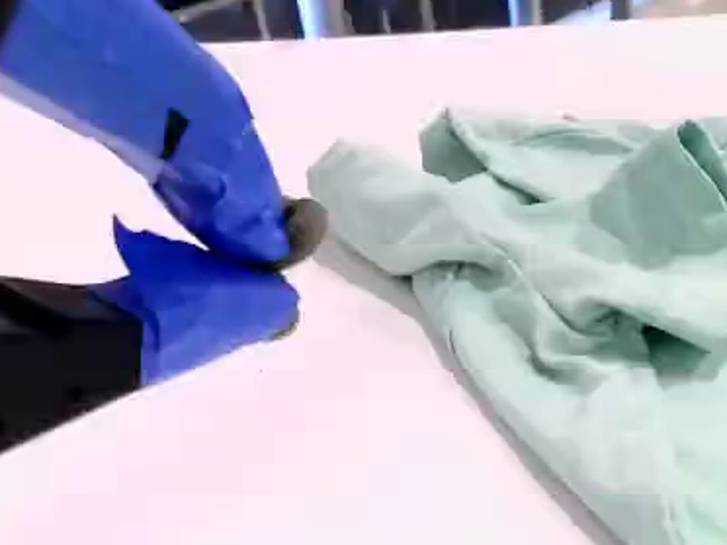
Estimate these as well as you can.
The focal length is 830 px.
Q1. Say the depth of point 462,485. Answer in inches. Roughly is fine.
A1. Roughly 7 inches.

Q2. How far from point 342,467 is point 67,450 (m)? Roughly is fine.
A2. Roughly 0.08 metres.

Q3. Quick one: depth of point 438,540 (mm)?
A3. Roughly 163 millimetres.

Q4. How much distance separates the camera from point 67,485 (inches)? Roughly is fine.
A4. Roughly 8 inches.

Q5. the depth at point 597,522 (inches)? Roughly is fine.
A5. Roughly 6 inches.

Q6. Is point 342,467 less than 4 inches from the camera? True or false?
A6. False.

